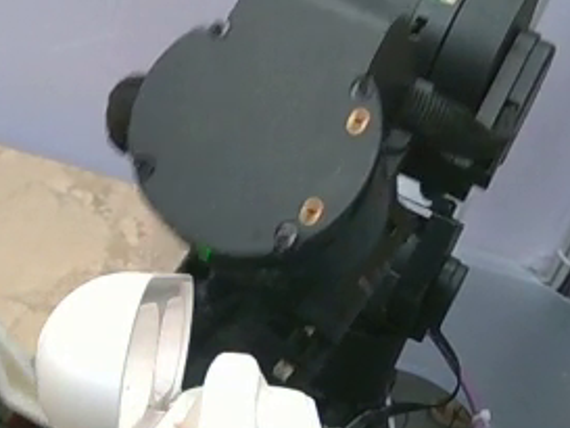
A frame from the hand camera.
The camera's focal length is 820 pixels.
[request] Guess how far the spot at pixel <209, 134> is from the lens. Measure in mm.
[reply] Around 177mm.
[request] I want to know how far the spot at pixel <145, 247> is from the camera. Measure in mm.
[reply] The depth is 630mm.
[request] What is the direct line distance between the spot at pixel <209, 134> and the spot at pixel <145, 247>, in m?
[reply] Around 0.464m.
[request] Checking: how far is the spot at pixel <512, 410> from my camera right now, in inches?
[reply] The depth is 22.3in.
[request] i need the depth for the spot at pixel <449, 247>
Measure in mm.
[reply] 434mm from the camera.
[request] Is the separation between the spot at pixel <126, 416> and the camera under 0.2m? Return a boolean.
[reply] true
